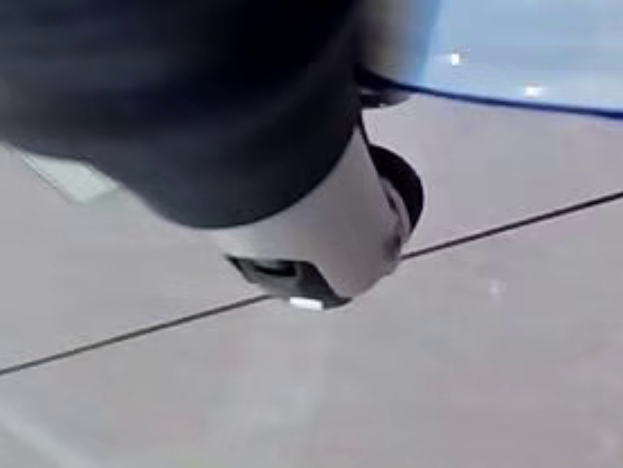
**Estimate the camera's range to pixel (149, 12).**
6.1 cm, roughly.

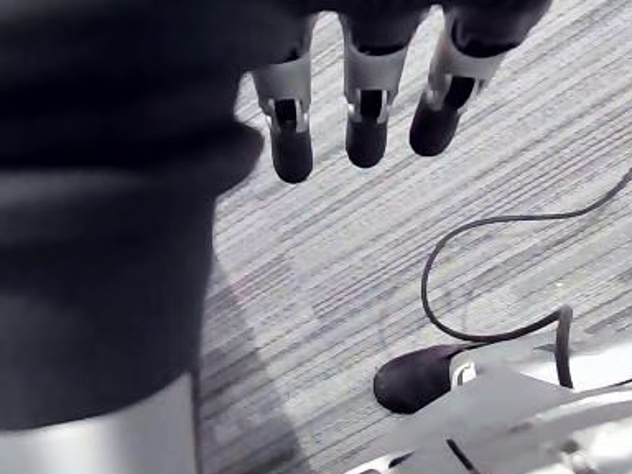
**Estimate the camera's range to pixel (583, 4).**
65.7 cm, roughly.

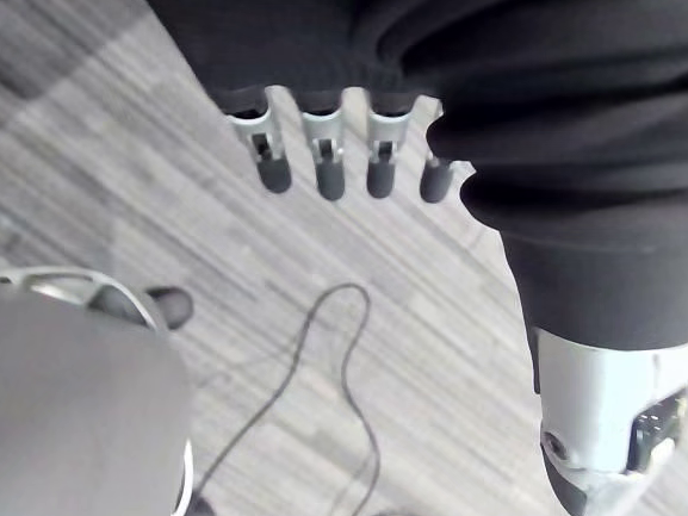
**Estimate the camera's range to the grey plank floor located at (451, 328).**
68.1 cm, roughly.

